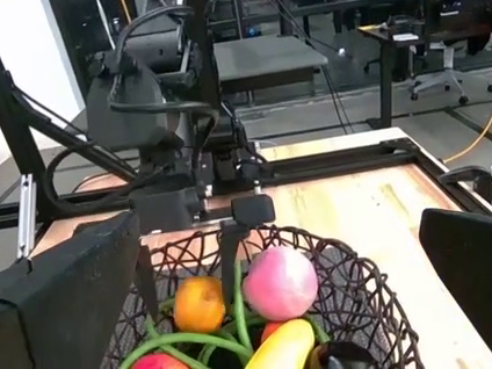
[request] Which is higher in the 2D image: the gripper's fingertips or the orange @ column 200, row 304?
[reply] The gripper's fingertips.
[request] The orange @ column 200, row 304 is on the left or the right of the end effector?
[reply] left
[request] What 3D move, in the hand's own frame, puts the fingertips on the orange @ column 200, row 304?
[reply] 2.3 in to the left, 8.1 in down, 7.8 in forward.
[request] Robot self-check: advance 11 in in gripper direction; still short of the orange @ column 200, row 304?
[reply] Nope.
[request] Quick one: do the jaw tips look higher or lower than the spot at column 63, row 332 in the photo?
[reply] Higher.
